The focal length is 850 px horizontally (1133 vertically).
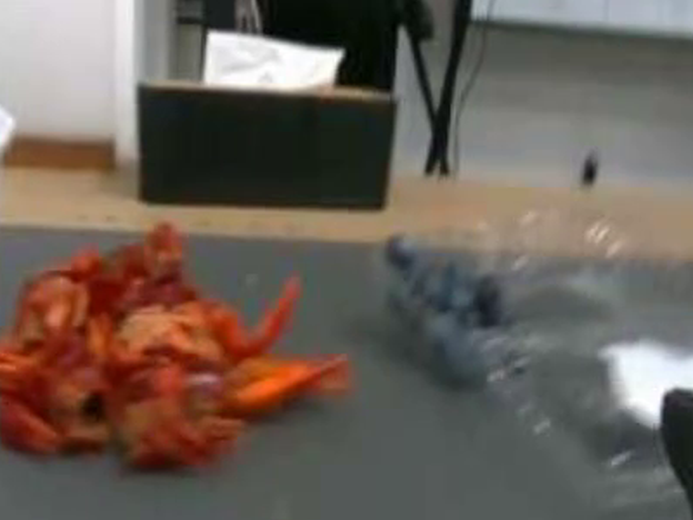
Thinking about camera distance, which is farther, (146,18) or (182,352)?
(146,18)

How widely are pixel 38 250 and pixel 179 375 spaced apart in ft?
0.89

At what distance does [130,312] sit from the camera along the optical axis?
0.44 meters

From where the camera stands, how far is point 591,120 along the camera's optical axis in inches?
127.61

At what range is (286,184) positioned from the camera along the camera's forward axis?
770 mm

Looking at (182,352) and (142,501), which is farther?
(182,352)

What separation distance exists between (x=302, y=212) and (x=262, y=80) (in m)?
0.10

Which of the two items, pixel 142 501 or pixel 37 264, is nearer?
pixel 142 501

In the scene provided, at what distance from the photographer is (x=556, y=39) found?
3.15m

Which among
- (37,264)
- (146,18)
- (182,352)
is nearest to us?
(182,352)

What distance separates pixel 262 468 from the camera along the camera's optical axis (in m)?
0.37

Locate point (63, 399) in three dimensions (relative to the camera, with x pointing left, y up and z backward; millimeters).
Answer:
(126, -46, -360)

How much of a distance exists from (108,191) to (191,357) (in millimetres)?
415

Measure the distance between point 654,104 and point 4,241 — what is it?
3009 millimetres

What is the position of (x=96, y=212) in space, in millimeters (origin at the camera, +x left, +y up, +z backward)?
(218, 31, -717)

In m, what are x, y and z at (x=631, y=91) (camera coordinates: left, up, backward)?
(-1.010, 0.444, -3.244)

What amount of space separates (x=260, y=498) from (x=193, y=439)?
35mm

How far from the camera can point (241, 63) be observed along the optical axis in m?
0.79

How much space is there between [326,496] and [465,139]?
286.5 cm

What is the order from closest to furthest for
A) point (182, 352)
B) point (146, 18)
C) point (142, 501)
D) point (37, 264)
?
point (142, 501)
point (182, 352)
point (37, 264)
point (146, 18)

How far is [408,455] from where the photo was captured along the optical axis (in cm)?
40.3

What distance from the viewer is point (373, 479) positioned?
1.249ft

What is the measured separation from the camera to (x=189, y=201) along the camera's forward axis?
754mm
